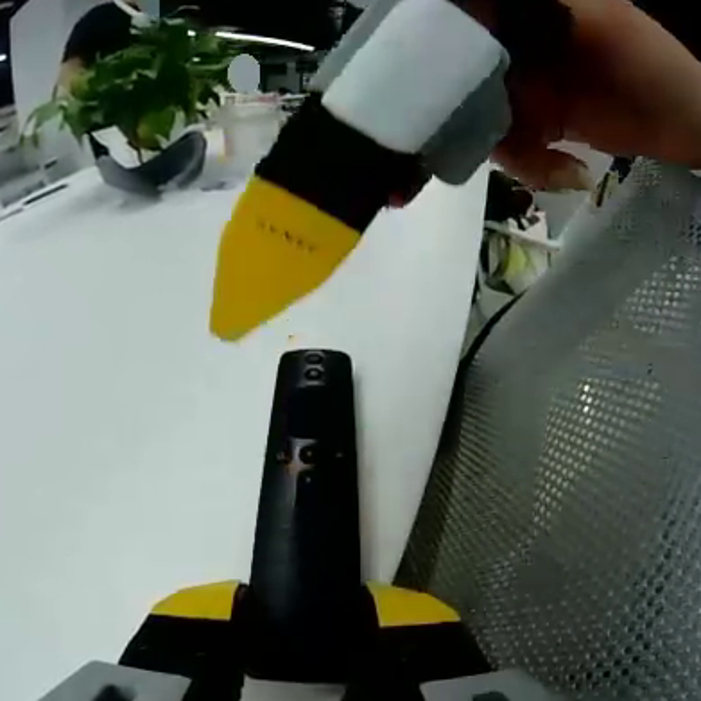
How wide is the long black remote where the fingers would close on it?
About 3.4 cm

Report the depth value at the long black remote.
About 10.4 cm

